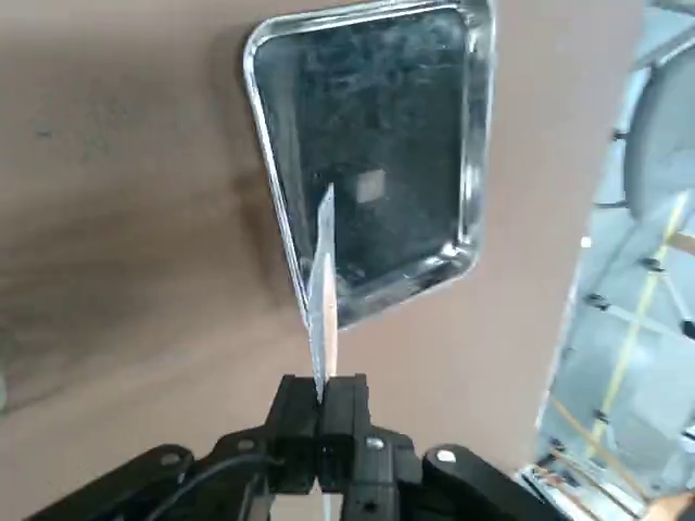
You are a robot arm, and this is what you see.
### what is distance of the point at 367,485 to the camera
about 8.8 centimeters

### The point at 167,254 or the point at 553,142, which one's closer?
the point at 167,254

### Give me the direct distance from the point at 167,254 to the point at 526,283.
about 44.2 centimeters

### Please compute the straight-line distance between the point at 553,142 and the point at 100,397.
about 50.0 centimeters

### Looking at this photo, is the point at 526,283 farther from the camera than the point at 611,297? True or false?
false

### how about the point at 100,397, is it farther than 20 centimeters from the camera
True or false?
true

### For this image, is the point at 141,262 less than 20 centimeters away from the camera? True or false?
false

